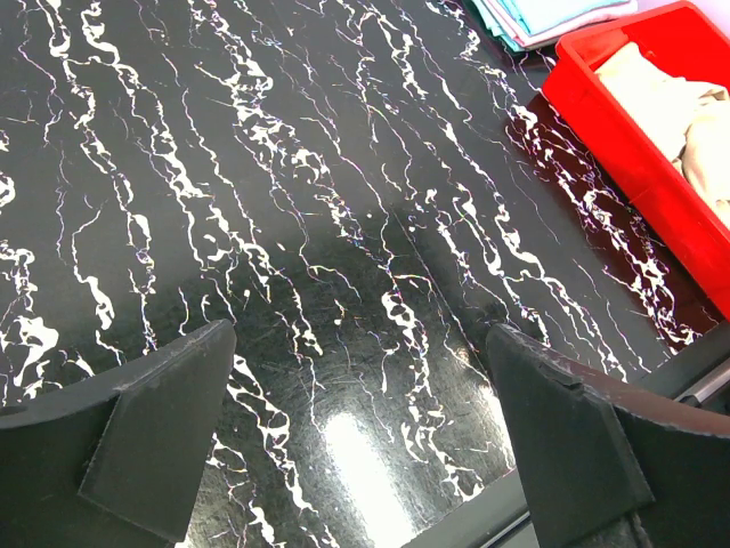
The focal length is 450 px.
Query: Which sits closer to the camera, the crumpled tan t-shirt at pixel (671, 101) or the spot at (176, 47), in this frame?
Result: The spot at (176, 47)
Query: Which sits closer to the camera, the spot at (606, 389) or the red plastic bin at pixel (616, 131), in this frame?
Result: The spot at (606, 389)
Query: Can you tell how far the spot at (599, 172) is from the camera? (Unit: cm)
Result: Around 58.4 centimetres
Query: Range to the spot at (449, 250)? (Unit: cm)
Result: Around 48.6 centimetres
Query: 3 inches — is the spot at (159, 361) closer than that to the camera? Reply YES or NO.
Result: NO
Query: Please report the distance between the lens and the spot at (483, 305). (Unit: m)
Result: Around 0.469 metres
